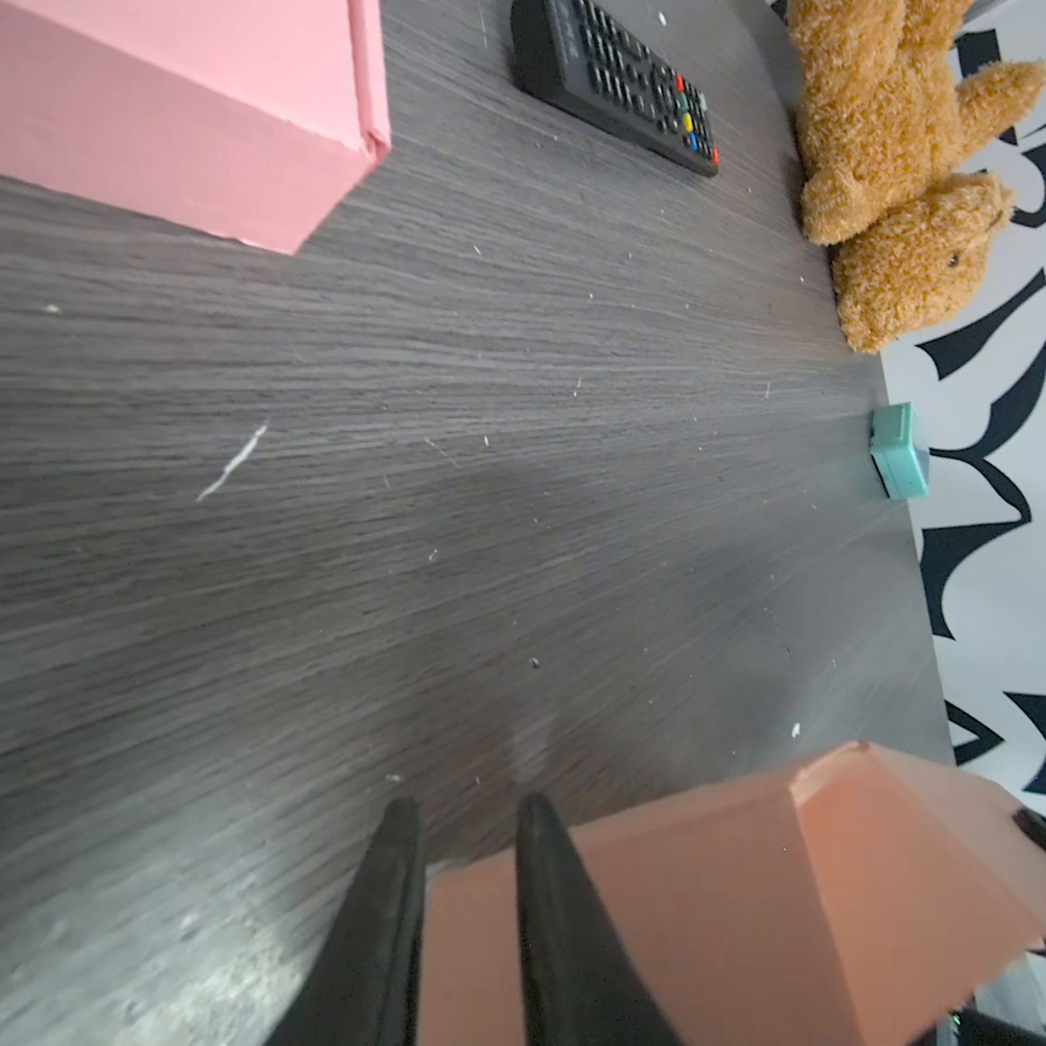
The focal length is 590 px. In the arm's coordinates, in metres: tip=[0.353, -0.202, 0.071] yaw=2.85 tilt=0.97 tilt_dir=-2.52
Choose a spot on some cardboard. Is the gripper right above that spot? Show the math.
Cardboard: at (198, 114)
Spot straight below the gripper: (293, 781)
Offset right in the picture ≈ -0.046 m
Offset up in the picture ≈ 0.116 m
Picture right, in the arm's axes = (cos(yaw), sin(yaw)) = (cos(2.85), sin(2.85)) = (-0.958, 0.287)
Picture up, in the arm's axes = (-sin(yaw), cos(yaw)) = (-0.287, -0.958)
Move = offset right * picture right + offset up * picture up = -0.046 * (-0.958, 0.287) + 0.116 * (-0.287, -0.958) = (0.011, -0.124) m
New position = tip + move = (0.353, -0.202) + (0.011, -0.124) = (0.364, -0.326) m
Distance to move = sqrt(0.011^2 + (-0.124)^2) = 0.124 m
Lined up (within 0.02 m)? 0.124 >= 0.02, so no
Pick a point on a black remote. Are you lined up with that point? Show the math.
Black remote: at (587, 67)
Spot straight below the gripper: (293, 781)
Offset right in the picture ≈ 0.089 m
Offset up in the picture ≈ 0.233 m
Picture right, in the arm's axes = (cos(yaw), sin(yaw)) = (cos(2.85), sin(2.85)) = (-0.958, 0.287)
Picture up, in the arm's axes = (-sin(yaw), cos(yaw)) = (-0.287, -0.958)
Move = offset right * picture right + offset up * picture up = 0.089 * (-0.958, 0.287) + 0.233 * (-0.287, -0.958) = (-0.152, -0.198) m
New position = tip + move = (0.353, -0.202) + (-0.152, -0.198) = (0.201, -0.400) m
Distance to move = sqrt((-0.152)^2 + (-0.198)^2) = 0.250 m
Lined up (within 0.02 m)? 0.250 >= 0.02, so no
